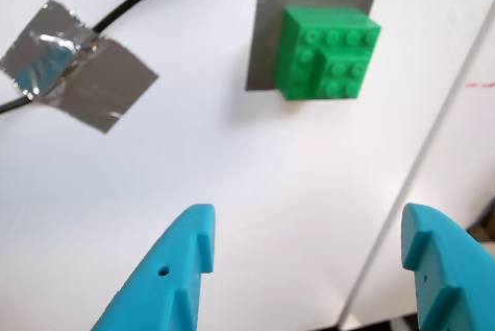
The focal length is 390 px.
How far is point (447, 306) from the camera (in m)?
0.088
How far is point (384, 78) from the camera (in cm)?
17.1
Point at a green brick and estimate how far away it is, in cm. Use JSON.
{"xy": [327, 43], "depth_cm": 13.0}
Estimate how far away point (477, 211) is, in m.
0.261
